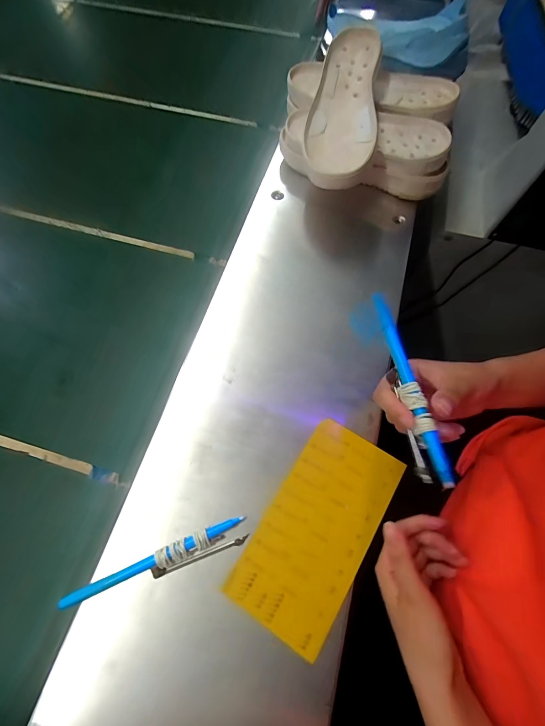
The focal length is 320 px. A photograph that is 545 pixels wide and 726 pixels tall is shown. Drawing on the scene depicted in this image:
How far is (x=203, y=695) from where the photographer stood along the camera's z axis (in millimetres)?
532

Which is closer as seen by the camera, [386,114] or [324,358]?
[324,358]

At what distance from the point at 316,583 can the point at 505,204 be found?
0.637 metres

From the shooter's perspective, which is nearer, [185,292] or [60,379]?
[60,379]

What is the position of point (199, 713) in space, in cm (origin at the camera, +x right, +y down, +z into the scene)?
(-11.5, 55.6, 51.3)

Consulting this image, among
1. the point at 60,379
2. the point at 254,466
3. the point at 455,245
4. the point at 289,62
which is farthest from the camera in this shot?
the point at 289,62

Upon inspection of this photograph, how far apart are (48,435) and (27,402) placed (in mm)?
49

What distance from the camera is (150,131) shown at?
0.551 meters

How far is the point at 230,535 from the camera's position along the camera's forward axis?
316 millimetres

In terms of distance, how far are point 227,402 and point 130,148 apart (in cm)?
50.0

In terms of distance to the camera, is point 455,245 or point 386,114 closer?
point 386,114

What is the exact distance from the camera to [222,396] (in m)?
0.369

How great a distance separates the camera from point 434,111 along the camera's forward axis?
1.422ft

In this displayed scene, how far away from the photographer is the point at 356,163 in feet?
1.297

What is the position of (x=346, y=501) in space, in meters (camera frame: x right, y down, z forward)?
(0.074, 0.139, 0.324)

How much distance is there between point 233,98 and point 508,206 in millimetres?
754

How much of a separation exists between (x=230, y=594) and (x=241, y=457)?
0.121m

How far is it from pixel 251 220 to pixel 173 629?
0.746 meters

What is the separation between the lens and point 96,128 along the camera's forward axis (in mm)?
562

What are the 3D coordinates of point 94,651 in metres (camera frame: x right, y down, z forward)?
(-0.279, 0.453, 0.509)

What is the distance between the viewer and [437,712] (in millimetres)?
240

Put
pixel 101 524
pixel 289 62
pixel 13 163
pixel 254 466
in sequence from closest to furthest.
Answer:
pixel 254 466, pixel 101 524, pixel 13 163, pixel 289 62

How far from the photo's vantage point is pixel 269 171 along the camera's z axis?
1.812 ft
